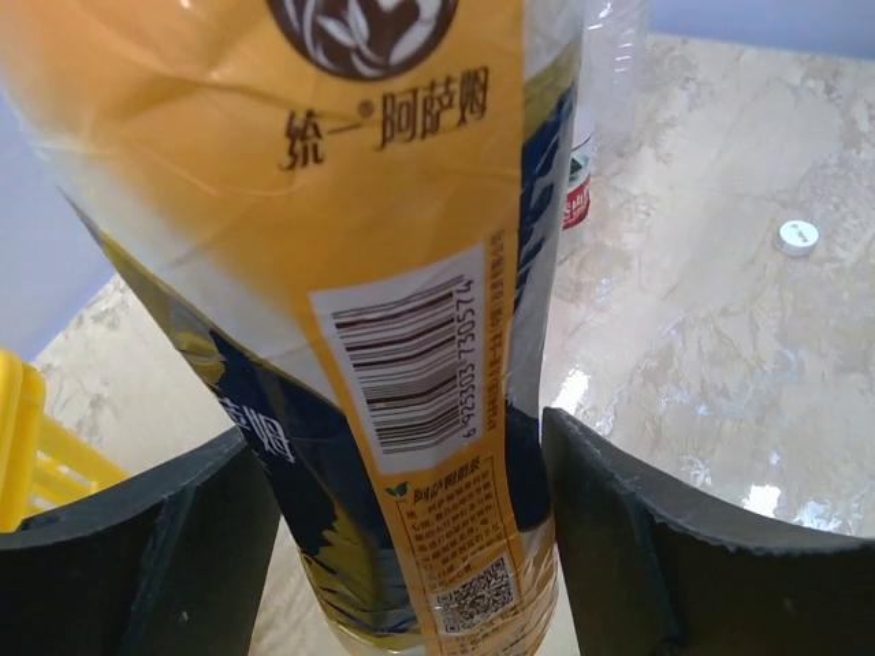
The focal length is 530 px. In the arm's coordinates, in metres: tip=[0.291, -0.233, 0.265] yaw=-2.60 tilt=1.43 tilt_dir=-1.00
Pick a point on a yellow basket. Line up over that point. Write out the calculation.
Yellow basket: at (49, 470)
Spot straight below the gripper: (504, 572)
Error right in the image ≈ -0.175 m
Error up in the image ≈ 0.013 m
Image right, in the arm's axes = (cos(yaw), sin(yaw)) = (cos(-2.60), sin(-2.60)) = (-0.857, -0.516)
Image up, in the arm's axes = (-sin(yaw), cos(yaw)) = (0.516, -0.857)
Move = error right * image right + error up * image up = -0.175 * (-0.857, -0.516) + 0.013 * (0.516, -0.857) = (0.157, 0.079) m
Target = tip + move = (0.291, -0.233) + (0.157, 0.079) = (0.448, -0.154) m
Distance to move = sqrt(0.157^2 + 0.079^2) = 0.176 m
Lined up before moving (within 0.02 m)? 0.176 >= 0.02, so no
